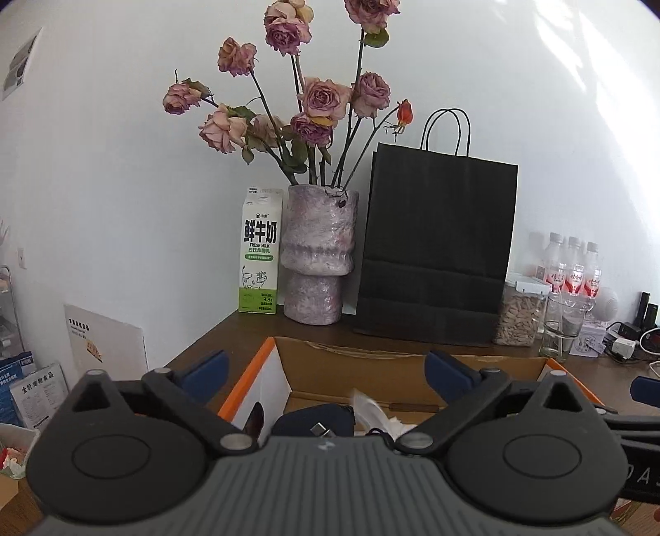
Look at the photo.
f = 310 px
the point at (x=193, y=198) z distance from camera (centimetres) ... 63.9
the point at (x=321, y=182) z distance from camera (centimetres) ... 48.2
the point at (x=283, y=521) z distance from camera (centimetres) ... 3.7
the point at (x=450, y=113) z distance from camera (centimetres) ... 51.3
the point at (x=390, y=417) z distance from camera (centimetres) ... 29.6
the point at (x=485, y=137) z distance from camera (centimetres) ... 52.2
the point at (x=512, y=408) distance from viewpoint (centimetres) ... 8.4
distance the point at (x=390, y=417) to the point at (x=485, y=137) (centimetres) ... 55.0
